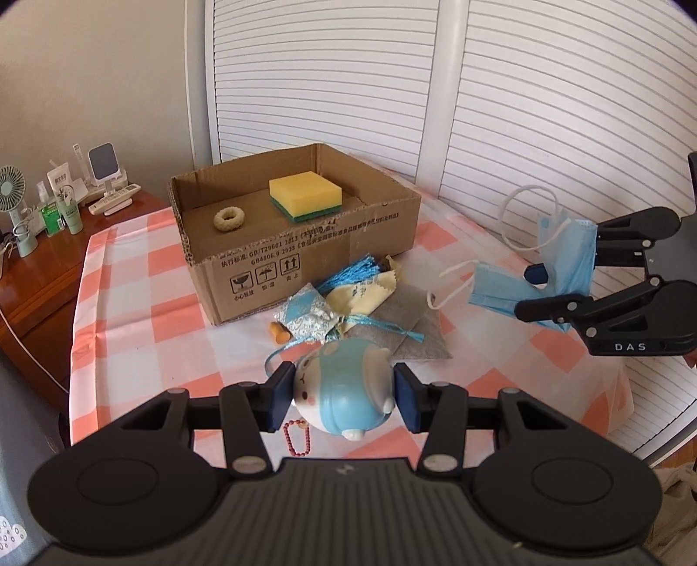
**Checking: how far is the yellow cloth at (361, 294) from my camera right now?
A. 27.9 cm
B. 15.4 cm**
A

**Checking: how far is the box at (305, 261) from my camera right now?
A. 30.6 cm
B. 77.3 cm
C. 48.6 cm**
A

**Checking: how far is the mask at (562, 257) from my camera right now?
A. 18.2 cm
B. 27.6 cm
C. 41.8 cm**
A

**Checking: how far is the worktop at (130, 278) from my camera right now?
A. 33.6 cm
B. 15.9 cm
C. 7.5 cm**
A

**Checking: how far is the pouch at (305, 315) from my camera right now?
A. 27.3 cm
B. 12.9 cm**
A

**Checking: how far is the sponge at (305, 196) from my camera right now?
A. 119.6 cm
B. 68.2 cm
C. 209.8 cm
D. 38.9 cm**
D

